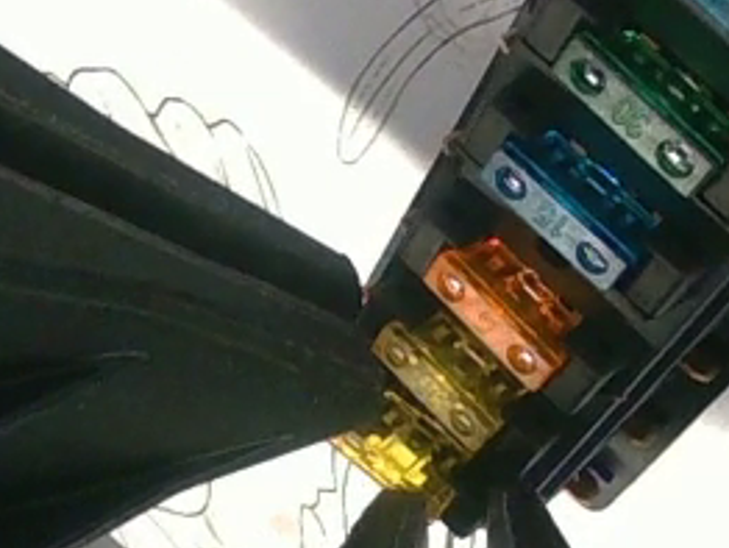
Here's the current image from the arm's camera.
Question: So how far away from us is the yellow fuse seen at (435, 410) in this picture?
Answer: 0.14 meters

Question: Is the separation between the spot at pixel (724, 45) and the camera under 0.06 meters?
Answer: no

